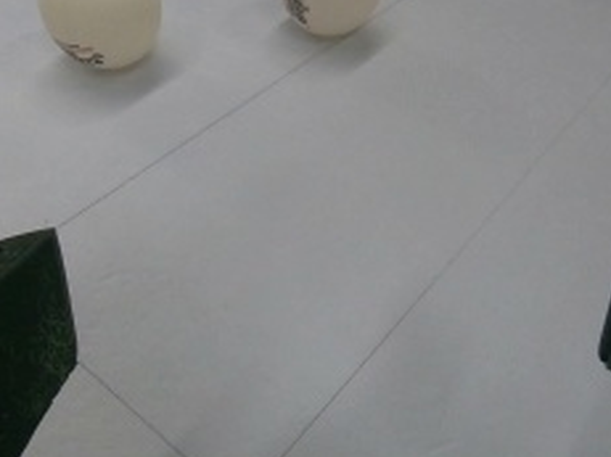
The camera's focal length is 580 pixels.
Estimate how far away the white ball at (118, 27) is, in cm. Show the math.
Physical span ≈ 3.5 cm
Opposite edges: (46, 27), (157, 27)
Span in pixels = 157 - 46 = 111 px
Depth = focal length * physical span / span in pixels = 580 * 3.5 / 111 = 18.3 cm
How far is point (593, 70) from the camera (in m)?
0.231
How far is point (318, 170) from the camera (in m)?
0.184
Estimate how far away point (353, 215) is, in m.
0.174
